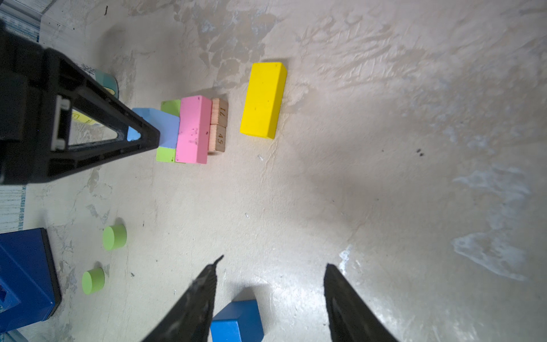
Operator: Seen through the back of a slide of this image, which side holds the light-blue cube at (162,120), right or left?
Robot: Right
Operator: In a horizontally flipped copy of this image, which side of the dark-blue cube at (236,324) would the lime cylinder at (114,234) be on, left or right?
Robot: Right
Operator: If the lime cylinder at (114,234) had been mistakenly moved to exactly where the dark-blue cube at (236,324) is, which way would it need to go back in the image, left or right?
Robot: Left
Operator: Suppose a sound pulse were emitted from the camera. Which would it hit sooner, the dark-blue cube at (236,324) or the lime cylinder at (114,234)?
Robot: The dark-blue cube
